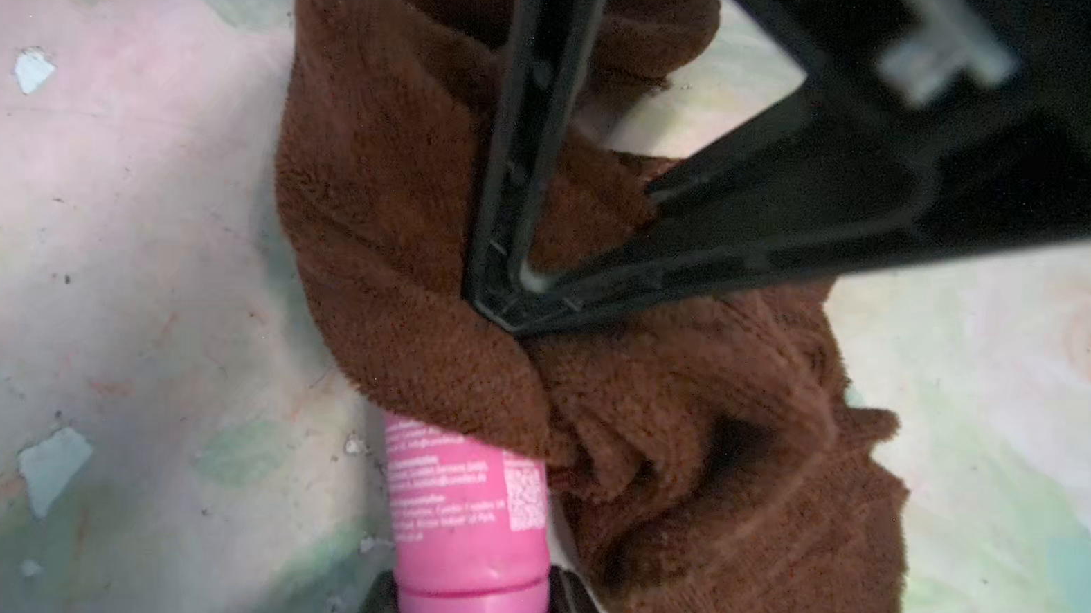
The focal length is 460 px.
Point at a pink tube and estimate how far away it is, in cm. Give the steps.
Position in the image: (464, 492)
Endpoints: (397, 560), (548, 551)
Span in the image = sqrt((548 - 397)^2 + (560 - 551)^2) = 151 px
True span ≈ 2.6 cm
Depth = focal length * true span / span in the image = 460 * 2.6 / 151 = 7.9 cm
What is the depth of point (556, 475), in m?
0.092
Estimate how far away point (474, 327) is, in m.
0.084
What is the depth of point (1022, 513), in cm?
11.4
